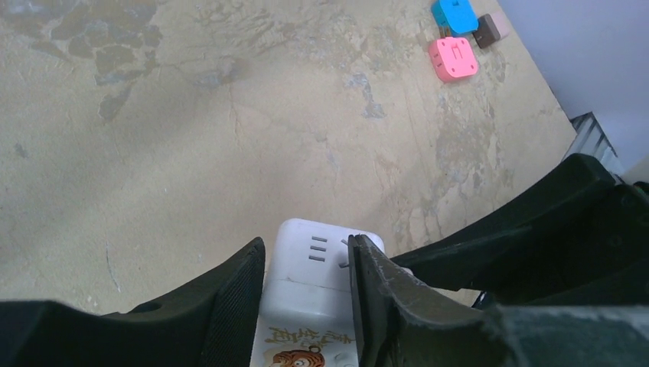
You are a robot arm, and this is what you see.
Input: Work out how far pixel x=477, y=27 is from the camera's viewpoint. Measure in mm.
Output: roughly 460 millimeters
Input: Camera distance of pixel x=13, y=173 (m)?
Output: roughly 0.214 meters
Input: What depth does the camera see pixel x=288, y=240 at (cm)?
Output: roughly 15.5 centimeters
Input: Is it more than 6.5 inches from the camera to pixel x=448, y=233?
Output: yes
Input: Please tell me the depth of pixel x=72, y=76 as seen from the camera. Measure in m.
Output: roughly 0.240 meters
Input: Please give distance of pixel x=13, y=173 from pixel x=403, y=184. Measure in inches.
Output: roughly 12.9 inches
